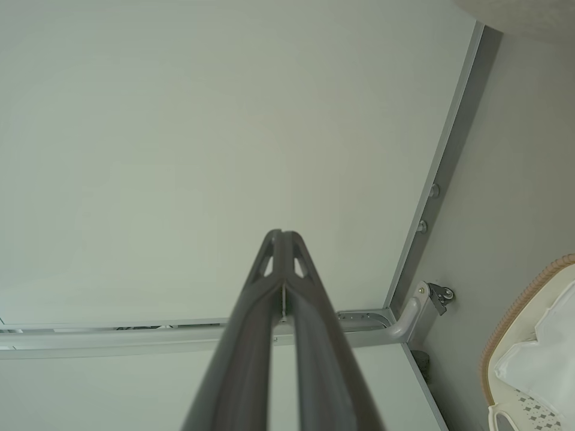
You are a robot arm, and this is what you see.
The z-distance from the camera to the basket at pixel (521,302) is 0.379 m.
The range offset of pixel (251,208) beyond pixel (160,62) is 0.179 m.
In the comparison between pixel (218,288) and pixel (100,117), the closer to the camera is pixel (100,117).
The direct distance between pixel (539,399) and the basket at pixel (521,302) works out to 0.161 m.
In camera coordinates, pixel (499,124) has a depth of 0.582 m.
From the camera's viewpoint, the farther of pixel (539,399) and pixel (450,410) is pixel (450,410).
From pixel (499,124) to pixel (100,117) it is 0.767 m.
